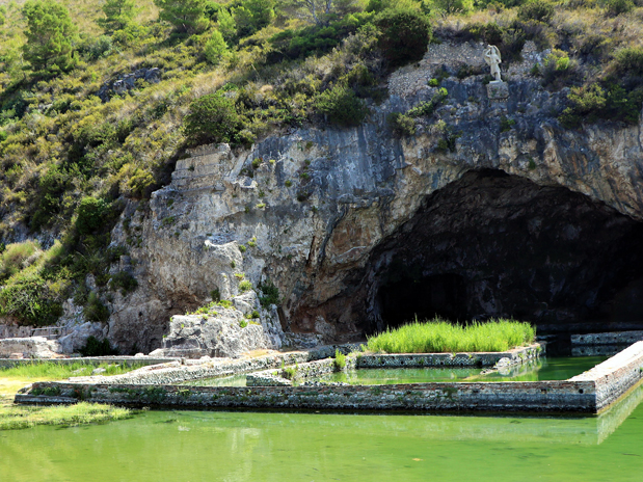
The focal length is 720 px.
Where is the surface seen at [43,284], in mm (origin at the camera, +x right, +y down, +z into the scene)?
(-10052, 1556, 25149)

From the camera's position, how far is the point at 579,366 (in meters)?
18.0

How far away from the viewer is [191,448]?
10005 millimetres

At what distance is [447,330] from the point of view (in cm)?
1970

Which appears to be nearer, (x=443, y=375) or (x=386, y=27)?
(x=443, y=375)

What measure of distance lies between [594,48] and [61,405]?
73.7 ft

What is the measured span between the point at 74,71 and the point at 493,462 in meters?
38.8

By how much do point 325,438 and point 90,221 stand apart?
18.9 metres

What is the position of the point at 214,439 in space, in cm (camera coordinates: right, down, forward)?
(-161, 299, 1063)

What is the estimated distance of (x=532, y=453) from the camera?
8.91m

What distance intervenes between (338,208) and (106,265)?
8467 mm

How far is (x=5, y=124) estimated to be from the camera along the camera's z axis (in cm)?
3739

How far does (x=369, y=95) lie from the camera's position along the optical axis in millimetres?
26692

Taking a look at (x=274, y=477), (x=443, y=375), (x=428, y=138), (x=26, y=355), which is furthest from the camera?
(x=428, y=138)

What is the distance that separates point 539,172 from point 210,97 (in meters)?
12.0

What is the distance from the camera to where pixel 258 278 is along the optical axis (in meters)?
23.7

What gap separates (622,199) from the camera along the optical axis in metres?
25.7

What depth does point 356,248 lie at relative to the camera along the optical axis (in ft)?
85.3

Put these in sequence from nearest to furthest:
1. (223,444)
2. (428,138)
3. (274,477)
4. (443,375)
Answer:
(274,477) < (223,444) < (443,375) < (428,138)

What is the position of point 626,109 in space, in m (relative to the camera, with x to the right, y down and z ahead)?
(10.05, -4.34, 24.51)

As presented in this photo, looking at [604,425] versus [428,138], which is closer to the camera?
[604,425]

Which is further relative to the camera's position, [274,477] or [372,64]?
[372,64]

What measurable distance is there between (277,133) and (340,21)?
8.89m
